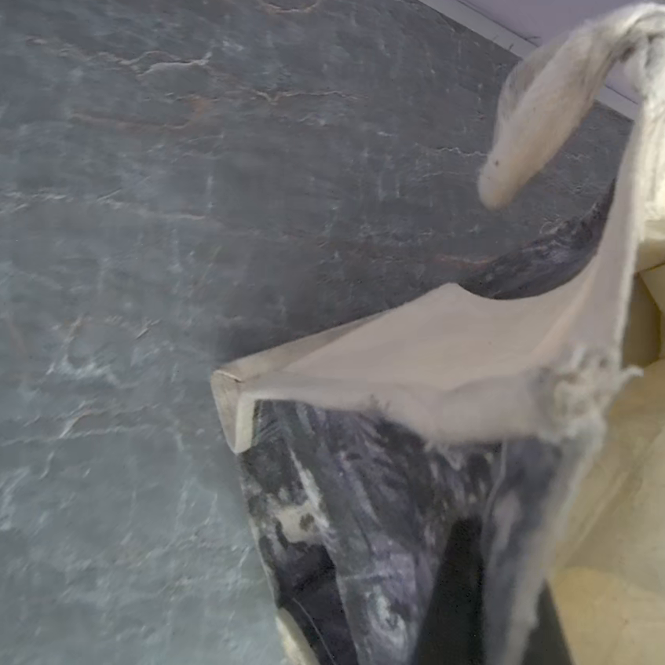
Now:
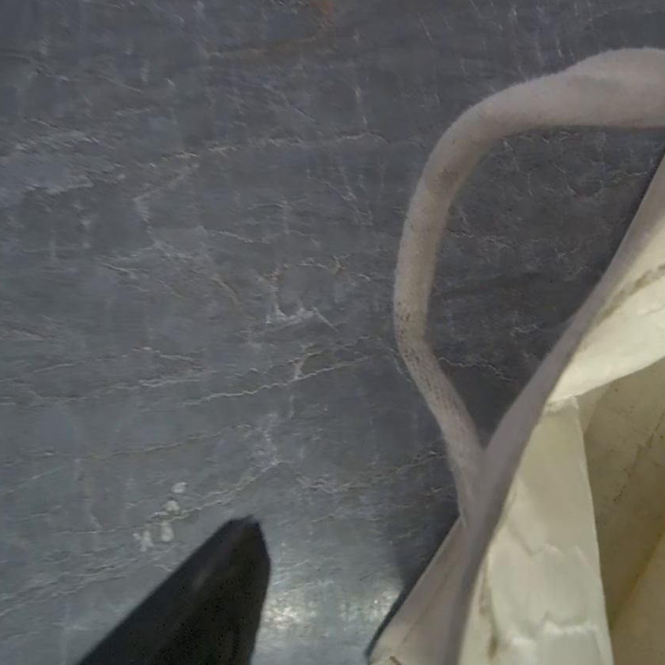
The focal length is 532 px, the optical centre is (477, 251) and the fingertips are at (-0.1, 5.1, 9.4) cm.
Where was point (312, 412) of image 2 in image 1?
[70, 475]
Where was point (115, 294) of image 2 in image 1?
out of view
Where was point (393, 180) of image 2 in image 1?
[222, 263]
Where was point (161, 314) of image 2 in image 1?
out of view
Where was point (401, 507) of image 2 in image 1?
[142, 596]
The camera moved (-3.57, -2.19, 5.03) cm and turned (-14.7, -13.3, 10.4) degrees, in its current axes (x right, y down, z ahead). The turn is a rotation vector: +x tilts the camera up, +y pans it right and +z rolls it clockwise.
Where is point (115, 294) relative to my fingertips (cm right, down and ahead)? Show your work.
In image 1: out of view, so can't triangulate
Depth ≈ 27.4 cm
Right of the camera ≈ -18.8 cm
Down from the camera ≈ 2.1 cm
From the fingertips = (right, down, depth) − fingertips = (-18.8, 2.1, 27.4) − (-0.1, 5.1, 9.4) = (-18.7, -3.0, 18.0) cm
If I closed now, would that point be between the fingertips? no
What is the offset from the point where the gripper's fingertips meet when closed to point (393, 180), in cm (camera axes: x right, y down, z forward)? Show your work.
In image 1: (222, 263)
Lens distortion: small
Without the rotation = (222, 263) rotated by (14.7, 13.3, -10.4) degrees = (352, 162)
Shift in x = 352 − 393 = -41 px
Pixels from centre = 352 − 477 = -125 px
Depth = (focal length × move right − pixels from centre × move ahead) ÷ shift = (532 × (-3.57) − (-125) × 5.03) ÷ (-41) = (-1899.24 − (-628.75)) ÷ (-41) = -1270.49 ÷ (-41) = 31.0 cm
Right of the camera ≈ -4.9 cm
Down from the camera ≈ -3.8 cm
From the fingertips = (right, down, depth) − fingertips = (-4.9, -3.8, 31.0) − (-0.1, 5.1, 9.4) = (-4.8, -8.9, 21.6) cm
If I closed now, would that point be between the fingertips? no
